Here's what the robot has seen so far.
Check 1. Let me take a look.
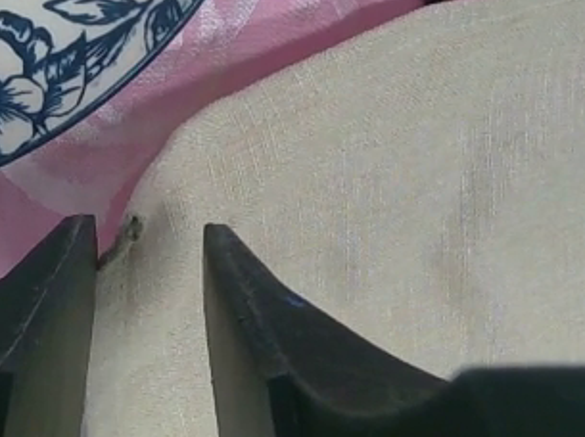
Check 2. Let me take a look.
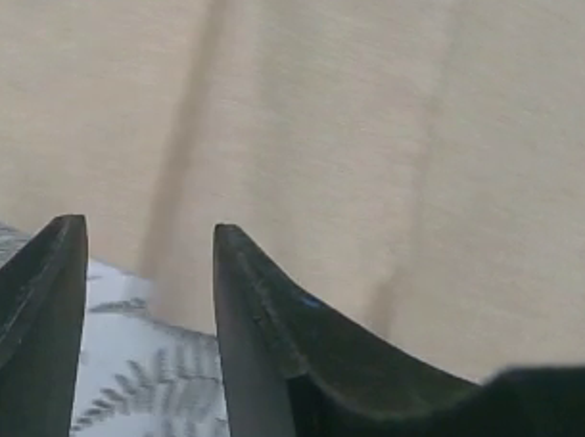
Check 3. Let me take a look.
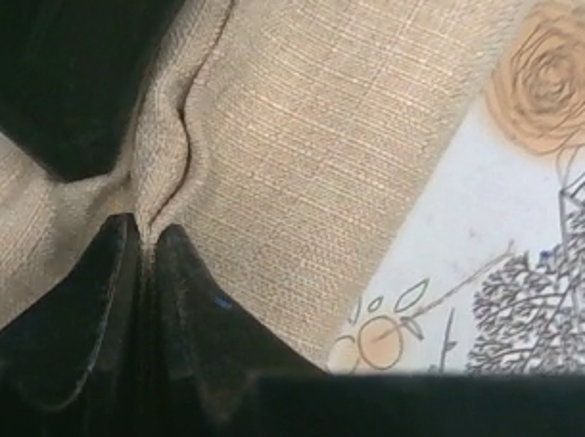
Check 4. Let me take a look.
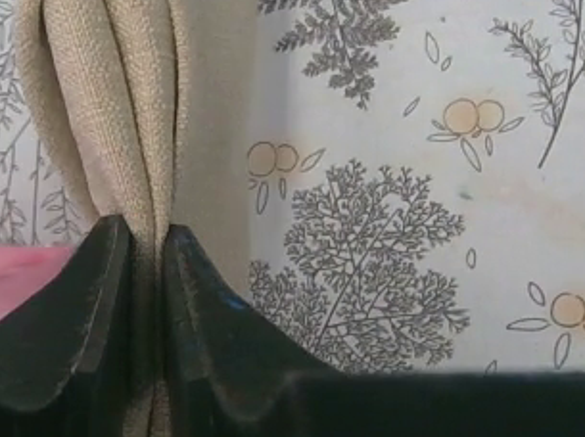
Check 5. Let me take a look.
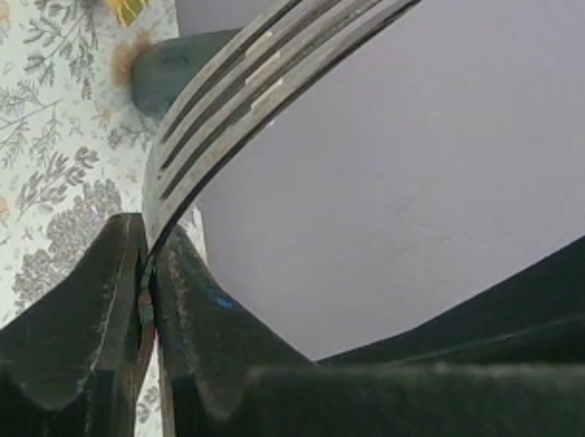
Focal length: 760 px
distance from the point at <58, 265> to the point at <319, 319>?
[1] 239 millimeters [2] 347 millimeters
[2]
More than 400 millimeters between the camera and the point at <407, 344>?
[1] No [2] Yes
[1]
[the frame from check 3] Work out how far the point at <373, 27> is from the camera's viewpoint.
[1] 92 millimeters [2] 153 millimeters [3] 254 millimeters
[2]
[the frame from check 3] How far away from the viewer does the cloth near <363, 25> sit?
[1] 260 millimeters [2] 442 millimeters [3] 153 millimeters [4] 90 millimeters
[3]
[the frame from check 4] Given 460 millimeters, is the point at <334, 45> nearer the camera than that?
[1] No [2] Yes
[2]
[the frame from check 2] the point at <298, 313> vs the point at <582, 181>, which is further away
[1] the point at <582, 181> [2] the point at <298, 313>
[1]
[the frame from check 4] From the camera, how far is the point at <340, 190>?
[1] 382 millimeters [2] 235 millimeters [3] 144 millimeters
[2]
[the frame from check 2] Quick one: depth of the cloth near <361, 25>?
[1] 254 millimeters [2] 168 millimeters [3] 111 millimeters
[1]
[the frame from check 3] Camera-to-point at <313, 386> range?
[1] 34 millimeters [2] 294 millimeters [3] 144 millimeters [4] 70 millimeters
[1]
